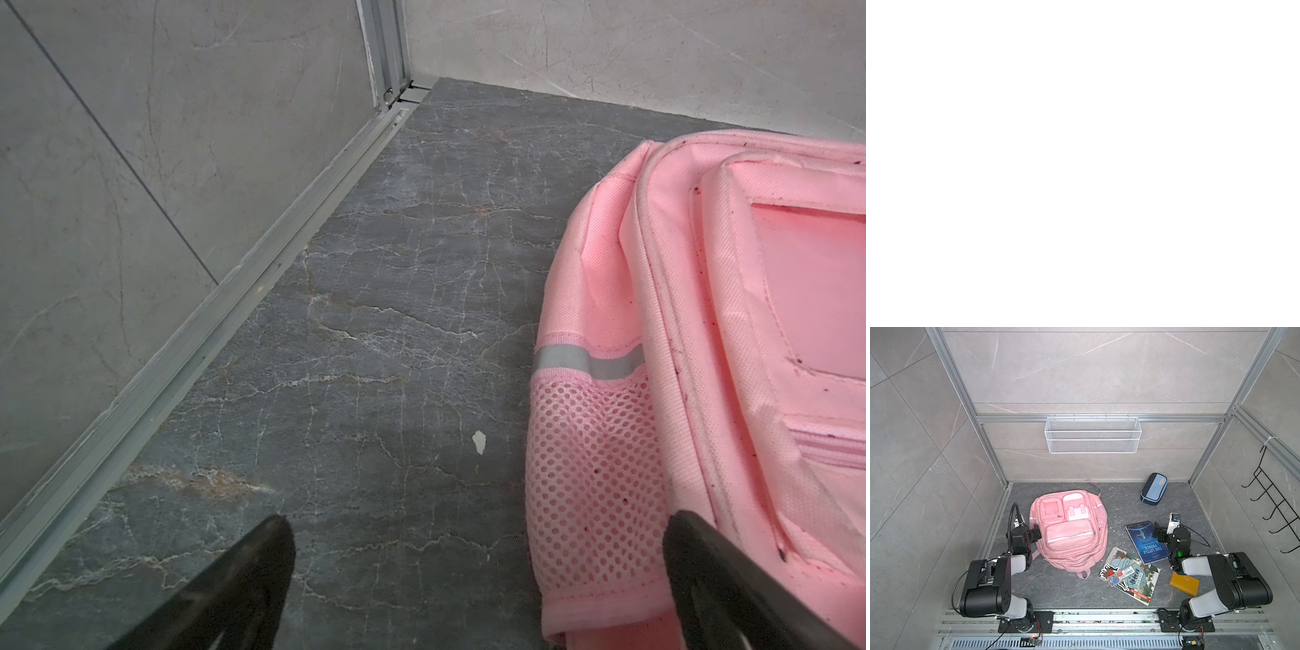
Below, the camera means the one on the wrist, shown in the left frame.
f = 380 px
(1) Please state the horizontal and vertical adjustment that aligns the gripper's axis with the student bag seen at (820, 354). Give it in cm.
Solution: right 13.4, up 1.2
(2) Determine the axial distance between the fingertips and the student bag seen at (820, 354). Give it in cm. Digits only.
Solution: 6.5
